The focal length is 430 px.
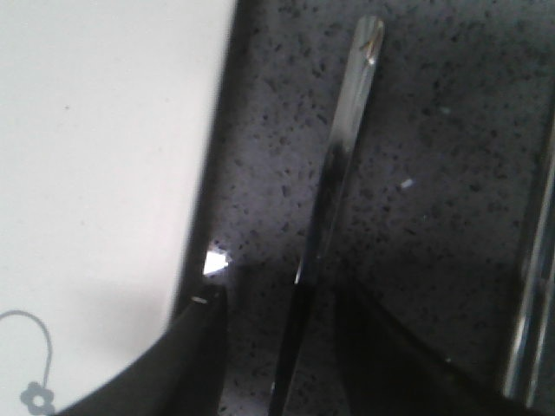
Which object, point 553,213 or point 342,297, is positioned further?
point 553,213

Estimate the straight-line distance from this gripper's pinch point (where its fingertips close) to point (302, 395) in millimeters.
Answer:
35

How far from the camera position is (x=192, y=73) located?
132mm

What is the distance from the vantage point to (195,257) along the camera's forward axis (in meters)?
0.136

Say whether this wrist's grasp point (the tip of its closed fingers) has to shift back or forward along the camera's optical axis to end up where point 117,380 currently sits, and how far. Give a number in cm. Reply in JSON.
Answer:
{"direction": "back", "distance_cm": 4.5}

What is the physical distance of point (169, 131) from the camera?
133 millimetres

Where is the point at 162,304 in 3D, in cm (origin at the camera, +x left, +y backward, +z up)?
(3.5, -13.5, -3.4)

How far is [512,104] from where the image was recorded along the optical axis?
128 millimetres

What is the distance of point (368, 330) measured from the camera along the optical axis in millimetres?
87

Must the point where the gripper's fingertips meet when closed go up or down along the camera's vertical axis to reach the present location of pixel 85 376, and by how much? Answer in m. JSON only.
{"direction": "down", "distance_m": 0.025}

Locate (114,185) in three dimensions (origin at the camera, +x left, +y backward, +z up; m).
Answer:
(0.051, -0.136, 0.004)

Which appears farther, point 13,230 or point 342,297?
point 13,230

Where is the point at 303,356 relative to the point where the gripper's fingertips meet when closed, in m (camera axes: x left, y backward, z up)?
(-0.006, -0.018, -0.018)

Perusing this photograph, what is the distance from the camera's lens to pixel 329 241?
0.133 metres

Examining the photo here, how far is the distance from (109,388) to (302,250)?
0.244ft

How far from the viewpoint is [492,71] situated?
5.05 inches

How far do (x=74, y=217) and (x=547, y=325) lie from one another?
149 mm

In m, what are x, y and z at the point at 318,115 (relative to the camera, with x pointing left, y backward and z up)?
(-0.014, -0.132, 0.025)

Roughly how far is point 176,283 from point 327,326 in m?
0.049

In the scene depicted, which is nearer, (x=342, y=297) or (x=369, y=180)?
(x=342, y=297)

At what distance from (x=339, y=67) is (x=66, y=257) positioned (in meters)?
0.105

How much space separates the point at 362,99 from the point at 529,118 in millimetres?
49

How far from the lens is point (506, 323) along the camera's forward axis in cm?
12.9

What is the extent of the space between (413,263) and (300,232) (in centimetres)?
3.6

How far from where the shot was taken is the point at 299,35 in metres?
0.132
